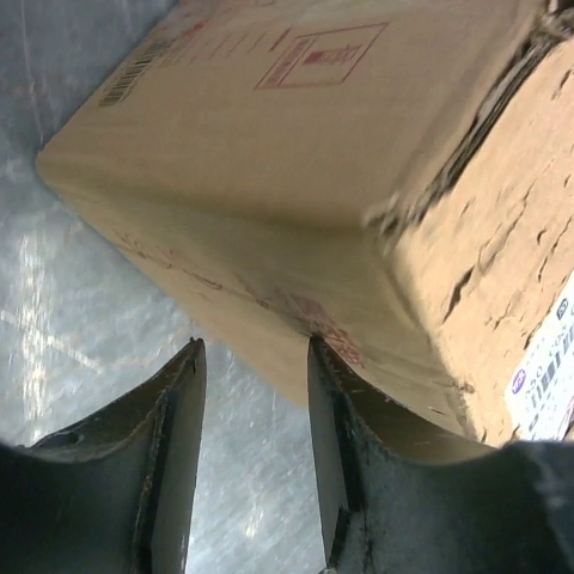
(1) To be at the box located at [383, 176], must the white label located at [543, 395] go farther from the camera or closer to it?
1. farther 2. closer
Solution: 2. closer
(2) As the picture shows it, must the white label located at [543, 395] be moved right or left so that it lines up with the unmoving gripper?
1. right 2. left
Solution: 2. left
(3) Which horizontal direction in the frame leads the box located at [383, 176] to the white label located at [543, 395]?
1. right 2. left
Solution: 1. right
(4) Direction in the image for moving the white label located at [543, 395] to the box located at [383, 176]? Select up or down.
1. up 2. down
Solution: 1. up
